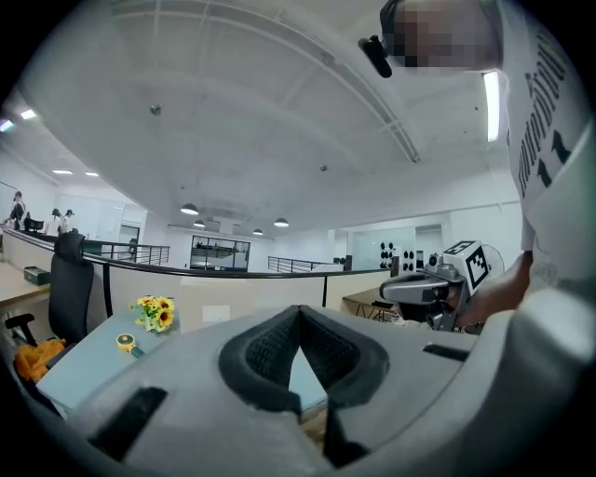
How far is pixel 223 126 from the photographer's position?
221.4cm

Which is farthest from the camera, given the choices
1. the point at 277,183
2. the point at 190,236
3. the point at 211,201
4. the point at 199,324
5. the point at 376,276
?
the point at 190,236

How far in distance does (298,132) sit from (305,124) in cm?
25.9

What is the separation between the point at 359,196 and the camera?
357.3 cm

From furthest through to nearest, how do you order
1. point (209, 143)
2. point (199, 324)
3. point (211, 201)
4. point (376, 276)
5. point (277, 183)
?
point (211, 201) > point (277, 183) > point (209, 143) > point (376, 276) > point (199, 324)

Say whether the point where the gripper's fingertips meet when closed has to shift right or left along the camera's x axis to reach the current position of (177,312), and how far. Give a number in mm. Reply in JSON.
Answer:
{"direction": "left", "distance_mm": 750}

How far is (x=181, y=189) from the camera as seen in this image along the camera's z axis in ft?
13.350

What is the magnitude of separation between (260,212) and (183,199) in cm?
340.6

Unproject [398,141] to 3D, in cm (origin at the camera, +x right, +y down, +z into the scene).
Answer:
(188.1, -174.9, 196.2)

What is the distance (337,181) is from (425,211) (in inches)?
100.94

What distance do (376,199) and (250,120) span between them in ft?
10.926

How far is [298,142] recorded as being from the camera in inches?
107.12

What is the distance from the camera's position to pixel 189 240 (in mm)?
6043

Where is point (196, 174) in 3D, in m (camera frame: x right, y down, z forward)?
(-3.039, -1.843, 3.518)

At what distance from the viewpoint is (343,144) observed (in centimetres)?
262.4

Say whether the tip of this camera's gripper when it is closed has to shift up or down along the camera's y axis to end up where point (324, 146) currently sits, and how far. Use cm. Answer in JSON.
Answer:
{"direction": "up", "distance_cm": 203.6}

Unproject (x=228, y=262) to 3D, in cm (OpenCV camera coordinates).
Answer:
(-334.3, 132.6, 645.8)

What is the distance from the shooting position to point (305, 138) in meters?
2.604

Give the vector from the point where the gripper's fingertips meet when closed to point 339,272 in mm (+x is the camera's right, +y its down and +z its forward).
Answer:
(491, 378, 1451)

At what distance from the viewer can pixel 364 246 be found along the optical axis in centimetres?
527.4

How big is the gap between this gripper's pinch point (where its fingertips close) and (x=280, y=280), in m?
1.078

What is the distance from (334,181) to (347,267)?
8.636 feet

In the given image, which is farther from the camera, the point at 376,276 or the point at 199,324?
the point at 376,276

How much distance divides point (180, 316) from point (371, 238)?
19.000ft

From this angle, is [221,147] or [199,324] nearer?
[199,324]

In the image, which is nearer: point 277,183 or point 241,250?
point 277,183

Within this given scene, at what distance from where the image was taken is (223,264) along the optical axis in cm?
636.1
